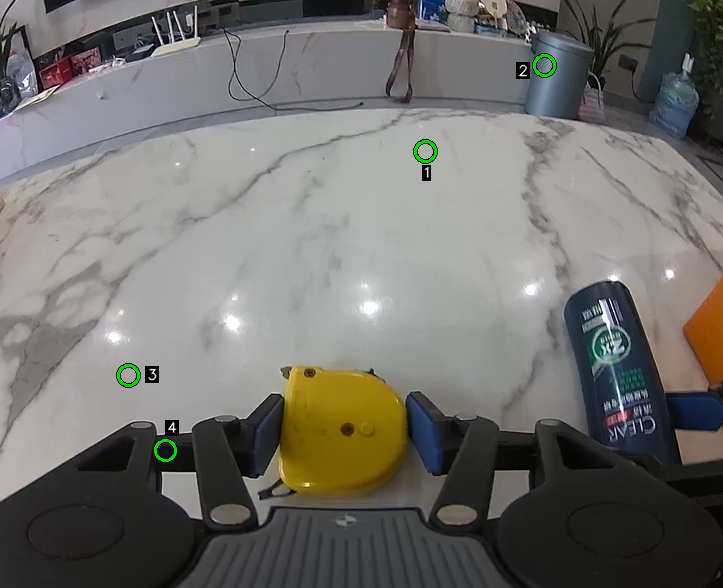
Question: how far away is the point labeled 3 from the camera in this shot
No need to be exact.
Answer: about 167 mm

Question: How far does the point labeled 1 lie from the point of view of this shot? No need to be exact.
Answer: about 314 mm

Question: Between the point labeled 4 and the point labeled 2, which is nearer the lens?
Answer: the point labeled 4

